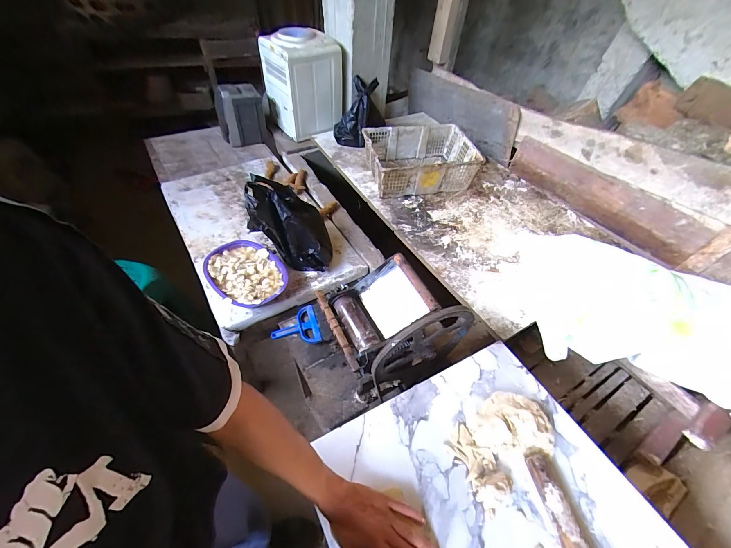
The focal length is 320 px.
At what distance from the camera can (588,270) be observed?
41.75 inches

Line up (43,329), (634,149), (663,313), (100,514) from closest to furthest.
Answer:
(43,329)
(100,514)
(663,313)
(634,149)

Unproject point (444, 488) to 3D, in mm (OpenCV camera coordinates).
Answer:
(134, 364, 538)

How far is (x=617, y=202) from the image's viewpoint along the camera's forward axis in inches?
52.14

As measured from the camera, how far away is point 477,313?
104.1cm

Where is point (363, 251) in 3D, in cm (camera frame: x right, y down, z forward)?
(-0.7, -8.6, 122.8)

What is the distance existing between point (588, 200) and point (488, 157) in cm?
66.3

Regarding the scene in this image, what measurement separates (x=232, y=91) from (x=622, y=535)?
2075 millimetres

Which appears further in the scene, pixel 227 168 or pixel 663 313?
pixel 227 168

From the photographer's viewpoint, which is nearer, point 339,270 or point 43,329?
point 43,329

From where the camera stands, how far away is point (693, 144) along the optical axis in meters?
1.64

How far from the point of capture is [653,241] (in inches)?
50.47

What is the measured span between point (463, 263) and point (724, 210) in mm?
906

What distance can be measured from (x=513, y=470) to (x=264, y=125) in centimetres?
168.5

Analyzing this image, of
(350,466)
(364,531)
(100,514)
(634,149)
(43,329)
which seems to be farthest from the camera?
(634,149)

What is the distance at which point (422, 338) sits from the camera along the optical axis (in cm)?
70.1

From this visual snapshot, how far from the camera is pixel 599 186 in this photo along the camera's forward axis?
134.7 cm

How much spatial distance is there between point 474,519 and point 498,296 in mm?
722

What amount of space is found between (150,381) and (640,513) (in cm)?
76.8

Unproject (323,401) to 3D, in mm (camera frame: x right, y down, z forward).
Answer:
(-112, 341, 845)

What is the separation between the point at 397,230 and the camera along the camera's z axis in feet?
4.28

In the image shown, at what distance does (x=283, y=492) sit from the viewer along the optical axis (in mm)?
1149
